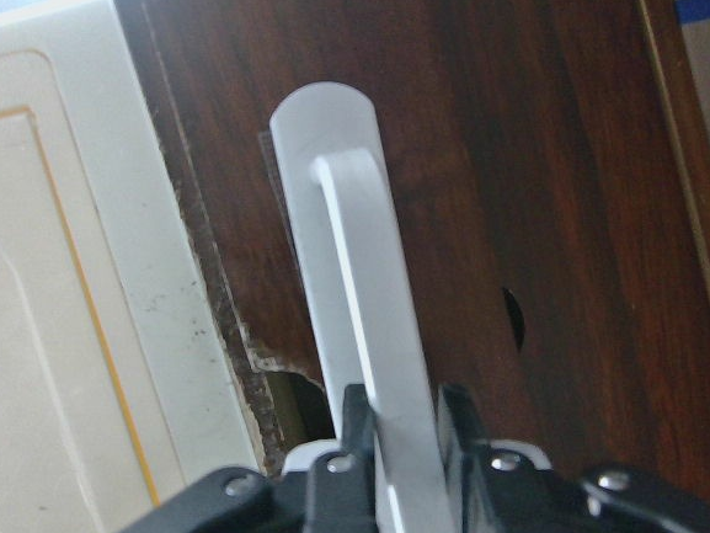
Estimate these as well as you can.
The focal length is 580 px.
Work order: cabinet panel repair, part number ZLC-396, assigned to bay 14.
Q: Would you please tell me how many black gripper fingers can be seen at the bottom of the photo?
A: Two fingers
Q: Measure the straight-line distance from the white bar at column 374, row 344 to the spot at pixel column 251, row 75. Give it in centimetres.
A: 9 centimeters
Q: Which is farther away in this picture, the spot at pixel column 193, row 314 or the spot at pixel column 428, row 281?
A: the spot at pixel column 193, row 314
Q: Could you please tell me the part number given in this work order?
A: ZLC-396
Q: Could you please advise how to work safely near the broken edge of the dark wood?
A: Move slowly and avoid the rough edge.
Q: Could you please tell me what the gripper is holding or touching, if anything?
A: The gripper has its fingers around a white handle on a dark wooden panel.
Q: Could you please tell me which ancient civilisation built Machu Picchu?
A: The Inca
Q: What's the depth of the white bar at column 374, row 344 in this frame in centimetres?
A: 14 centimeters
